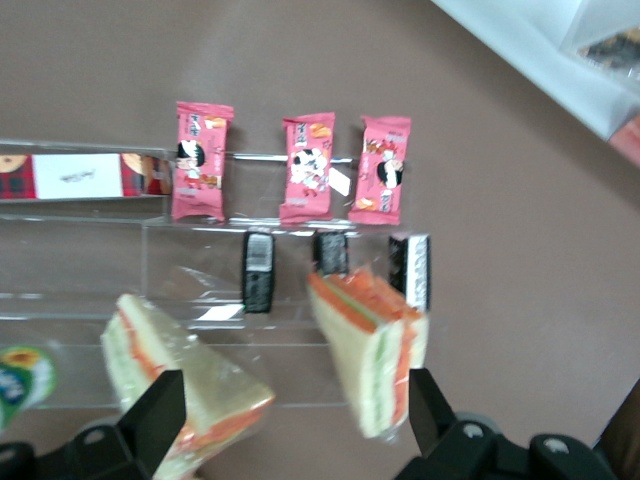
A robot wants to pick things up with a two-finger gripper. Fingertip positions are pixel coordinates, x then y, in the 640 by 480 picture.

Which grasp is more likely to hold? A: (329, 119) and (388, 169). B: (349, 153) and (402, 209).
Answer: B

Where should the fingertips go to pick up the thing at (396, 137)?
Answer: [[346, 146], [405, 195]]

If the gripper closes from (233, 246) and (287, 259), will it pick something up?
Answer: Yes

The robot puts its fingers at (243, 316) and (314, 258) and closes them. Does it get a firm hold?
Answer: No

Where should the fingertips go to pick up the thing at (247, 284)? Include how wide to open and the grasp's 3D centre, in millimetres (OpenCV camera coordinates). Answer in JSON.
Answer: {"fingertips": [[232, 268], [286, 268]], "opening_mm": 50, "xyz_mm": [-61, 26, 365]}

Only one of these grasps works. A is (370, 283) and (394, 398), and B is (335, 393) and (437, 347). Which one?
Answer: B

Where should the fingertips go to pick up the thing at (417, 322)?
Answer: [[327, 367], [440, 334]]

